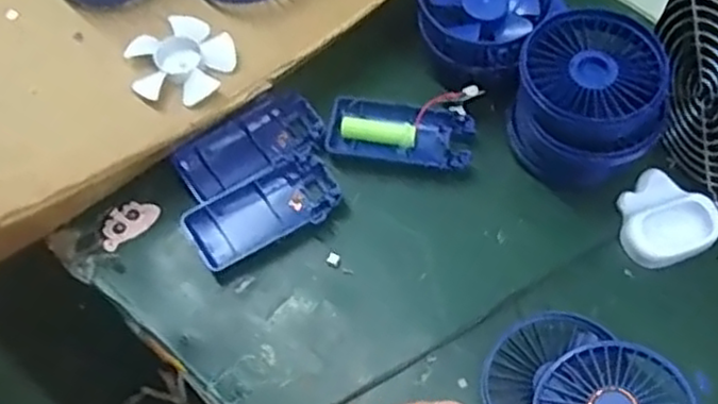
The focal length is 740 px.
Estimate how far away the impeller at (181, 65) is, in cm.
50.7
